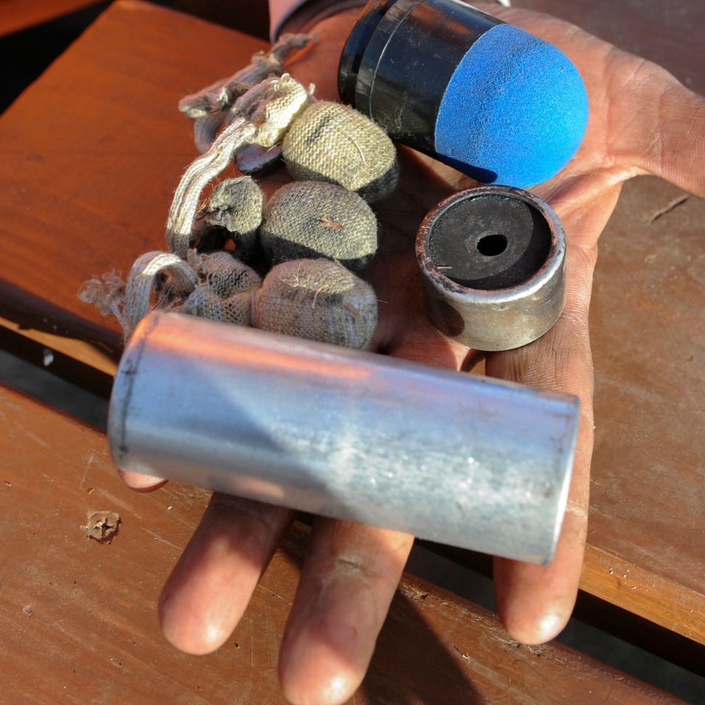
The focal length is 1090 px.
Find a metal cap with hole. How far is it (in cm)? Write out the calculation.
Location: (493, 267)
Endpoints: (485, 185), (502, 349)
Size in pixels = sqrt((502 - 485)^2 + (349 - 185)^2) = 165 px
Actual size ≈ 4.3 cm
Depth = focal length * actual size / size in pixels = 1090 * 4.3 / 165 = 28.4 cm
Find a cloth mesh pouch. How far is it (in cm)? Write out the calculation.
Location: (317, 303)
Endpoints: (256, 291), (375, 316)
Size in pixels = sqrt((375 - 256)^2 + (316 - 291)^2) = 122 px
Actual size ≈ 3.0 cm
Depth = focal length * actual size / size in pixels = 1090 * 3.0 / 122 = 26.8 cm
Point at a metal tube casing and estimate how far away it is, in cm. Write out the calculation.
Location: (348, 434)
Endpoints: (114, 382), (566, 482)
Size in pixels = sqrt((566 - 114)^2 + (482 - 382)^2) = 463 px
Actual size ≈ 10.2 cm
Depth = focal length * actual size / size in pixels = 1090 * 10.2 / 463 = 24.0 cm
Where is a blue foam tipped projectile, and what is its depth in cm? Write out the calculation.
Location: (464, 86)
Endpoints: (352, 31), (577, 144)
Size in pixels = sqrt((577 - 352)^2 + (144 - 31)^2) = 252 px
Actual size ≈ 7.0 cm
Depth = focal length * actual size / size in pixels = 1090 * 7.0 / 252 = 30.3 cm
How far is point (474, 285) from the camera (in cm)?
27.8
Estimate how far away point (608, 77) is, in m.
0.338
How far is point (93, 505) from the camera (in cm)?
29.7
